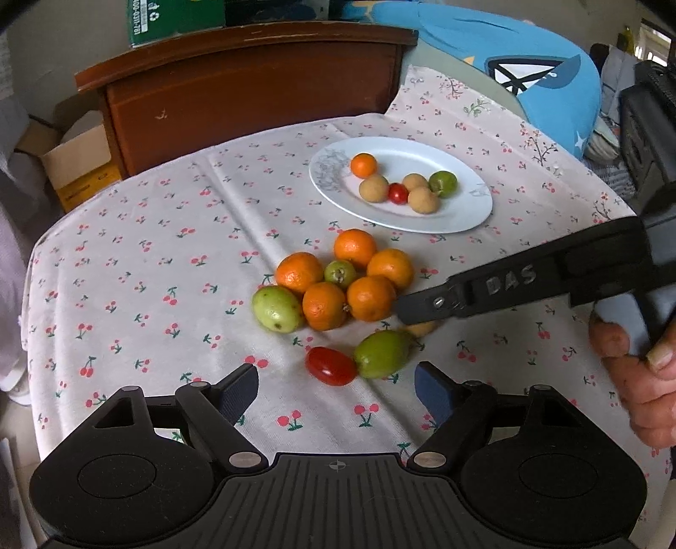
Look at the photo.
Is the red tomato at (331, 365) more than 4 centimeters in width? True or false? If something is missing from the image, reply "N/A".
false

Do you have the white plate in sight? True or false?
true

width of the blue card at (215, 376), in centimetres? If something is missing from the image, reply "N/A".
N/A

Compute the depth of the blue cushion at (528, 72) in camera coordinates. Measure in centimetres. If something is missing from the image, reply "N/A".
27.3

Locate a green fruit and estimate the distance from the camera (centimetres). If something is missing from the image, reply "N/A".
(380, 353), 18.2 centimeters

